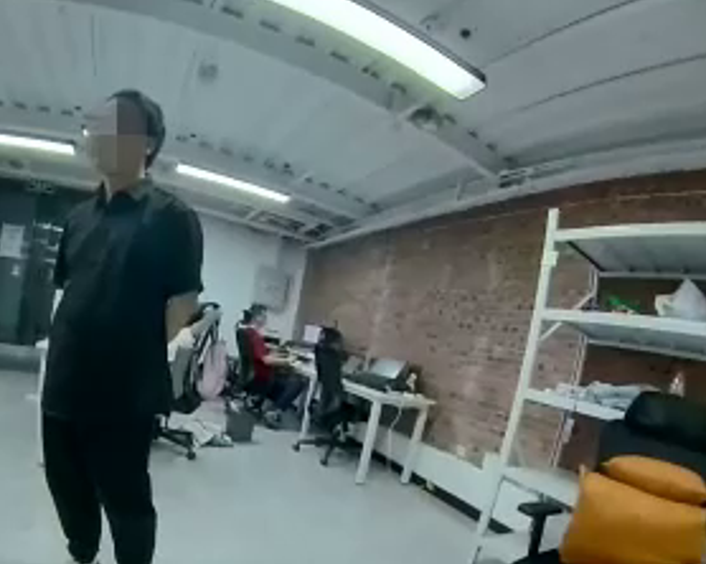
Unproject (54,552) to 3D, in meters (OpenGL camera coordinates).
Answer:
(-1.185, -0.994, -0.985)

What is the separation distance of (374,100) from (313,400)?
8.497 feet

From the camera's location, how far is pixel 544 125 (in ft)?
9.046

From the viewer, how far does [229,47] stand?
87.75 inches

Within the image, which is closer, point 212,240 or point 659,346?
point 659,346

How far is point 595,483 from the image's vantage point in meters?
1.104

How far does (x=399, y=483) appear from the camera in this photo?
2.928 m

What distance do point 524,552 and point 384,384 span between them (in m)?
1.741

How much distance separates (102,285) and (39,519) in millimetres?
1283

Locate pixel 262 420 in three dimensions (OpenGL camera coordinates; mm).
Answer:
(-1015, -1535, -4051)

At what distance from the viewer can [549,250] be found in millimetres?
2037

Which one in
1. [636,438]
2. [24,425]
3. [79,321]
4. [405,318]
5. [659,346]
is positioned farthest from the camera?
[405,318]

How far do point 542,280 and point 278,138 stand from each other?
2.727m

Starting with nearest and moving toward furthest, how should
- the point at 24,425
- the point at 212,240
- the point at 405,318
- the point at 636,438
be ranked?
the point at 636,438
the point at 24,425
the point at 405,318
the point at 212,240

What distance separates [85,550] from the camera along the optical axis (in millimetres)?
907

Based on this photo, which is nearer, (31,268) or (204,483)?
(204,483)

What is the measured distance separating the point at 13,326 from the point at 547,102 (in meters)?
5.939

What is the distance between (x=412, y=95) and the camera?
281.8cm

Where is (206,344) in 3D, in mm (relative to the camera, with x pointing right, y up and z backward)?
(-1054, -417, -2642)

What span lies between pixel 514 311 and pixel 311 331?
2.658 m

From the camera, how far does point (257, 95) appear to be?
306.6 cm

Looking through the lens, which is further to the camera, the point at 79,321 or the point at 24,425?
the point at 24,425

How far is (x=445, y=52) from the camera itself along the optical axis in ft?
6.127
